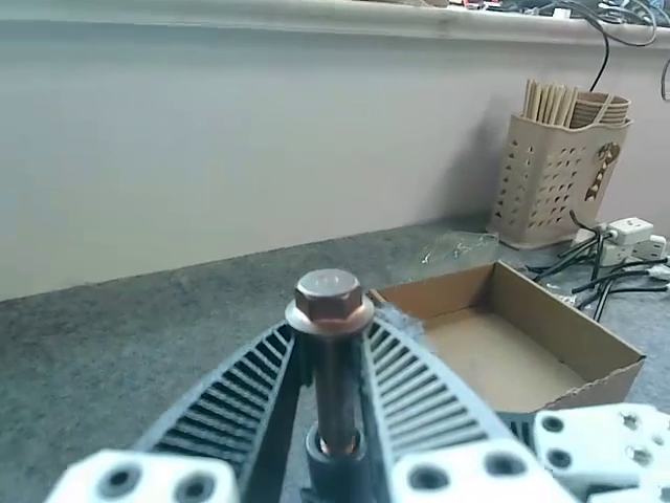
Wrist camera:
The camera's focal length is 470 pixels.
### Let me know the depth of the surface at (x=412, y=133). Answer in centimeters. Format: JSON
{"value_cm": 57.7}

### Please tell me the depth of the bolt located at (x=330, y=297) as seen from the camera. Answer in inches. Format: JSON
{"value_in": 4.1}

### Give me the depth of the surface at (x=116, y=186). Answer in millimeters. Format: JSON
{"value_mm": 445}

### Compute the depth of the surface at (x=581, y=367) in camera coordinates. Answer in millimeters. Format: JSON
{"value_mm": 389}

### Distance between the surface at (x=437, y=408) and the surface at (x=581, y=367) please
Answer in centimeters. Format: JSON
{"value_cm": 35.6}

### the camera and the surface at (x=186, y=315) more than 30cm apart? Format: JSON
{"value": true}

